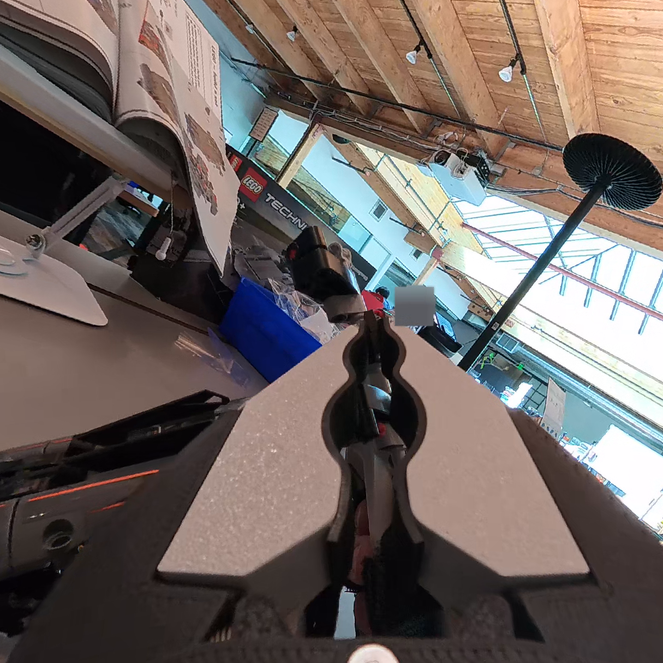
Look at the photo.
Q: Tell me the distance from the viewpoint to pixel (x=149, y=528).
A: About 71 millimetres
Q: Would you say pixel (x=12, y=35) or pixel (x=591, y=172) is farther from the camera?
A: Pixel (x=591, y=172)
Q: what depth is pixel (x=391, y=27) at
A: About 4953 millimetres
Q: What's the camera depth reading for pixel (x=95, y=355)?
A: About 437 millimetres
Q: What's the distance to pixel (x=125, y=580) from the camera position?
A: About 63 millimetres
